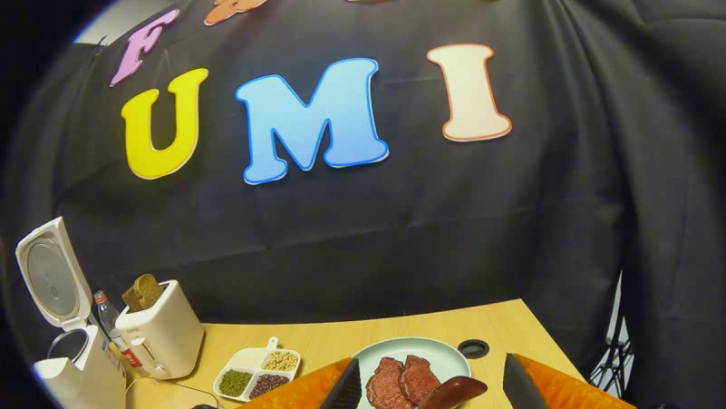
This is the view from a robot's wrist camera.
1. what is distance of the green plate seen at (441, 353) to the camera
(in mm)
~383 millimetres.
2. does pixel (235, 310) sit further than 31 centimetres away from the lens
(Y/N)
Y.
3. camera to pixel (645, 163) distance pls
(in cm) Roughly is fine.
~37 centimetres.
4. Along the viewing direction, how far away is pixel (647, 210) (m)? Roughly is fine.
~0.36 metres.
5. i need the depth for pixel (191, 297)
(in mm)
~693 millimetres.
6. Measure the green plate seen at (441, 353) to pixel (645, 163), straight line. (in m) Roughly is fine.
~0.57 metres.
